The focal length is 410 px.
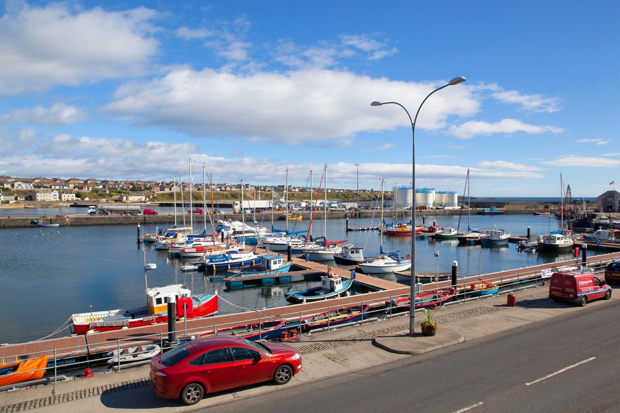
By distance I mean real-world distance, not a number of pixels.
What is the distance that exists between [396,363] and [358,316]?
8.51 m

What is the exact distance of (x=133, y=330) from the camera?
20.2 m

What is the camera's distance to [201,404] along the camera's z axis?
33.6 ft

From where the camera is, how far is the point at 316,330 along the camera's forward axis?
1714cm

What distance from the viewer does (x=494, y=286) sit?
28516mm

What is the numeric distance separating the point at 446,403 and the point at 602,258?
39455mm

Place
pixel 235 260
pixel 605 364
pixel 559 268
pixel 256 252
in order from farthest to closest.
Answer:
1. pixel 256 252
2. pixel 235 260
3. pixel 559 268
4. pixel 605 364

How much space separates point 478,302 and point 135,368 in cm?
1756

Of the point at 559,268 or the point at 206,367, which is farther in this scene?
the point at 559,268

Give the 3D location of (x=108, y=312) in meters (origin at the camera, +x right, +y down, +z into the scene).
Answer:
(-12.20, 6.39, 24.70)

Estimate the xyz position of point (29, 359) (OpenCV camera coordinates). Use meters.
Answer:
(-9.94, 5.40, 14.46)

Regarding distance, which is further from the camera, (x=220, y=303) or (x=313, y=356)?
(x=220, y=303)

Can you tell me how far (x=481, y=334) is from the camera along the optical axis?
53.6 ft

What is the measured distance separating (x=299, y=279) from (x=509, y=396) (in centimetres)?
3258

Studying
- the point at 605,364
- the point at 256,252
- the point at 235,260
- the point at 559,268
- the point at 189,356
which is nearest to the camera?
the point at 189,356

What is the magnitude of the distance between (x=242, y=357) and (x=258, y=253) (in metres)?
43.0

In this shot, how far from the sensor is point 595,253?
201 ft

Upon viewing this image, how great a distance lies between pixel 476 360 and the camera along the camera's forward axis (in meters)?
13.2

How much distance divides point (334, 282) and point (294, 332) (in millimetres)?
14220

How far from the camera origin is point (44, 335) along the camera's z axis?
24797 mm

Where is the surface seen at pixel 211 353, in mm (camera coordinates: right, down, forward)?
(-2527, 3768, 10438)

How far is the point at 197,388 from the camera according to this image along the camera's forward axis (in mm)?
10242

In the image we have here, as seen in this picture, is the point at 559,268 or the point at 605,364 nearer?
the point at 605,364
